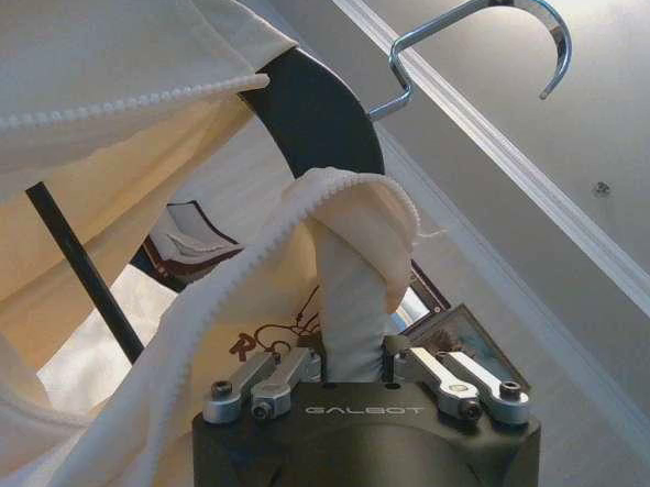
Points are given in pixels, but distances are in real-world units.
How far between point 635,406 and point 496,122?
2335 millimetres

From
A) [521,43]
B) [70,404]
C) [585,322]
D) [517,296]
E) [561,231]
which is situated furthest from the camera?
[517,296]

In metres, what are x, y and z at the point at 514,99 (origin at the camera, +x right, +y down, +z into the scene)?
(1.130, -0.861, 2.552)

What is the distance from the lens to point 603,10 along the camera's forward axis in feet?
5.86

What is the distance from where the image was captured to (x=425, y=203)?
385.8 cm

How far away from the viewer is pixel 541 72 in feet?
7.38

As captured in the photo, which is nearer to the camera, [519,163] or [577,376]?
[519,163]

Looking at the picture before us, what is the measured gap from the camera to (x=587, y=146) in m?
2.28

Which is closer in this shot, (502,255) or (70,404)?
(70,404)

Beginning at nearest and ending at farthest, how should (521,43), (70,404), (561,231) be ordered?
(70,404) < (521,43) < (561,231)

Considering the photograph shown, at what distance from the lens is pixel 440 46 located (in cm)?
286.7

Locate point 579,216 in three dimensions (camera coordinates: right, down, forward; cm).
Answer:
(155.7, -16.9, 260.9)

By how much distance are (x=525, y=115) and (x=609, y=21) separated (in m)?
0.78

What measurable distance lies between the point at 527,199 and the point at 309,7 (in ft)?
8.72

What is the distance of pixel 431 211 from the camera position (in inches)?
151.74

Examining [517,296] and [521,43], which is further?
[517,296]

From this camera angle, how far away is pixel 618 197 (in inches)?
90.44

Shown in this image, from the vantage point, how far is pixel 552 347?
3353mm

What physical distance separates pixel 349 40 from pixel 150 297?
3.33 metres

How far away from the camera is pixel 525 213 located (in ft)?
9.60

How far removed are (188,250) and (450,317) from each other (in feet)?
6.96

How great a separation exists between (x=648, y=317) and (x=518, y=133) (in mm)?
1315

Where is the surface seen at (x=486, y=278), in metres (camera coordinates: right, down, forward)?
(1.357, 0.296, 3.597)
